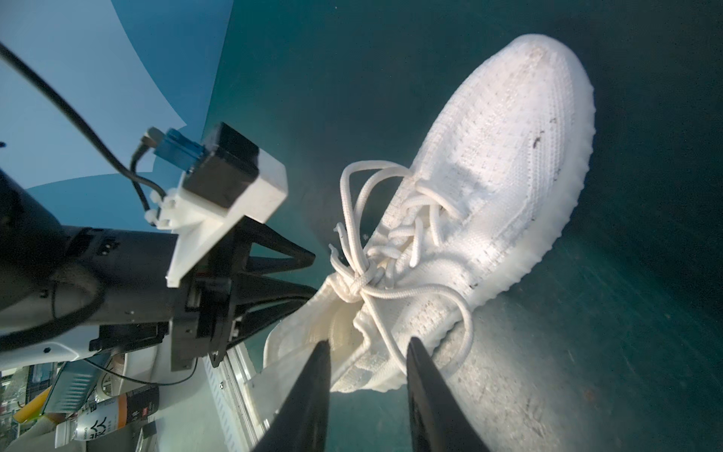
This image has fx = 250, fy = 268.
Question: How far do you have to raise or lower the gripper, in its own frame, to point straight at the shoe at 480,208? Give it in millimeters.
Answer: up: 26 mm

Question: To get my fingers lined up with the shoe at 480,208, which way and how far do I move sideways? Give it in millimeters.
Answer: right: 63 mm

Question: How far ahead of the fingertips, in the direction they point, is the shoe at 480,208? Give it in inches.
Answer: approximately 2.3 in

